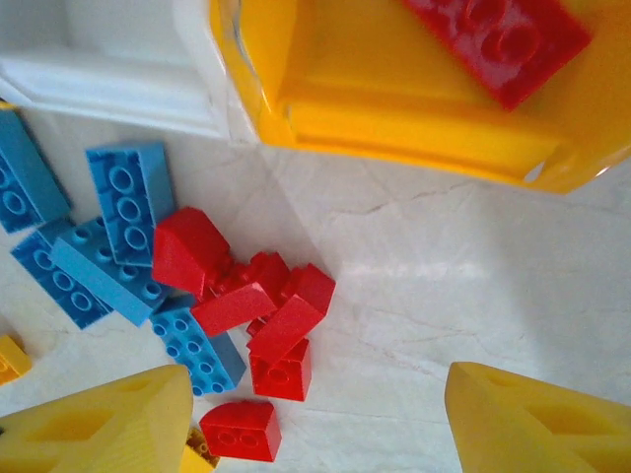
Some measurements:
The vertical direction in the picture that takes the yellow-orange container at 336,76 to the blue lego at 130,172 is down.
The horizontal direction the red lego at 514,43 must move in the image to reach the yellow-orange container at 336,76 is left.
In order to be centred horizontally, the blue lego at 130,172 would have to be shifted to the right.
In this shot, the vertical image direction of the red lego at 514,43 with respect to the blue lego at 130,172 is up.
